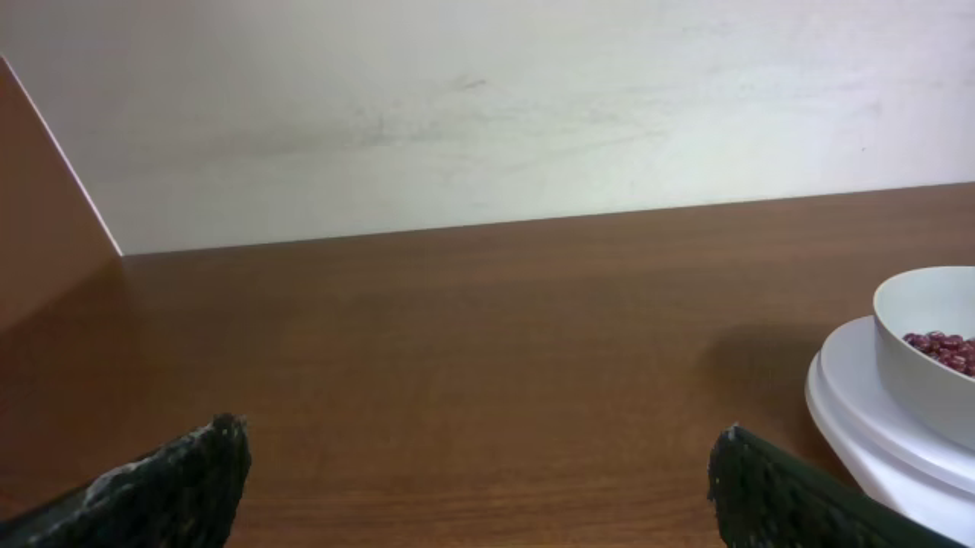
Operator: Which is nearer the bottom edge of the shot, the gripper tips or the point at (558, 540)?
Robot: the point at (558, 540)
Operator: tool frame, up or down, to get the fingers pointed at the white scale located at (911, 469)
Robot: down
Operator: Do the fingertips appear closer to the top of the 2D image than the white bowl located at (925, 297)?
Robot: no
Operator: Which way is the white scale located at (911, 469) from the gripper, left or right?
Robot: right
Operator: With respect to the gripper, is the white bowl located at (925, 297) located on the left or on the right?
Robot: right
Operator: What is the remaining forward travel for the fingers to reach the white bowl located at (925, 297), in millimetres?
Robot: approximately 185 mm
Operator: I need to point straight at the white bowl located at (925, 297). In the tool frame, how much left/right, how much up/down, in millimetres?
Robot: right 259 mm / down 67 mm
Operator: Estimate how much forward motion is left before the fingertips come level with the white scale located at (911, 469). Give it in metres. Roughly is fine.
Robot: approximately 0.10 m
